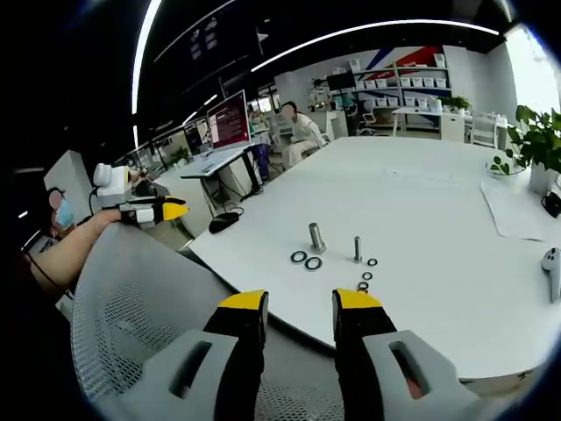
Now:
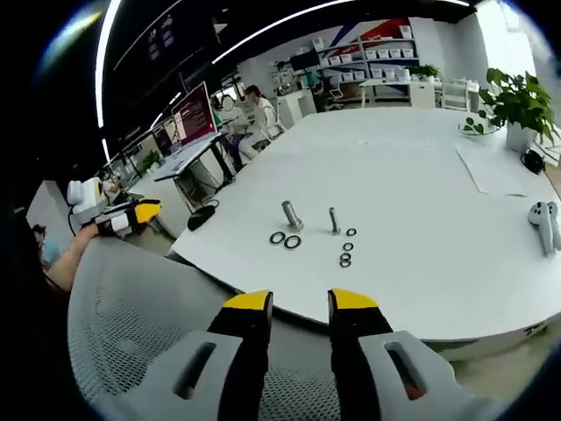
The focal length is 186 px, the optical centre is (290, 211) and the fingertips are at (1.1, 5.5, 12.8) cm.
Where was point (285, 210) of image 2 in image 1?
[311, 231]
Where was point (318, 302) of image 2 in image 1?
[330, 325]
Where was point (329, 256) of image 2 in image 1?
[347, 283]
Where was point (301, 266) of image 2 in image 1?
[318, 288]
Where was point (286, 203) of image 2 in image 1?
[313, 224]
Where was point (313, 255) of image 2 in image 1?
[332, 280]
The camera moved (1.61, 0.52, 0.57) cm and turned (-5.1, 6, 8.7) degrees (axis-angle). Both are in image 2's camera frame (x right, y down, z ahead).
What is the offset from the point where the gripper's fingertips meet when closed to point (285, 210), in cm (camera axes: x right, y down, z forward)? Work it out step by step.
In image 1: (311, 231)
Lens distortion: small
Without the rotation = (311, 231) rotated by (5.1, -6, -8.7) degrees = (293, 212)
Parallax in x = 293 - 285 = 8 px, too small to triangulate
Depth by eye ≈ 35.7 cm
Right of the camera = (x - centre x) · depth / focal length = (285 - 290) · 35.7 / 186 = -1.0 cm
Down from the camera = (y - centre y) · depth / focal length = (210 - 211) · 35.7 / 186 = -0.2 cm
Offset = (right, down, depth) - fingertips = (-1.0, -0.2, 35.7) - (1.1, 5.5, 12.8) = (-2.1, -5.7, 22.9) cm
Is that point where the fingertips would close? no
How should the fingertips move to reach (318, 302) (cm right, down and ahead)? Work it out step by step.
In image 1: (330, 325)
Lens distortion: too large to triangulate
Depth by eye ≈ 25.4 cm
Right of the camera ≈ 4.2 cm
Down from the camera ≈ 13.7 cm
Offset = (right, down, depth) - fingertips = (4.2, 13.7, 25.4) - (1.1, 5.5, 12.8) = (3.1, 8.2, 12.6) cm
Is that point where the fingertips would close? no
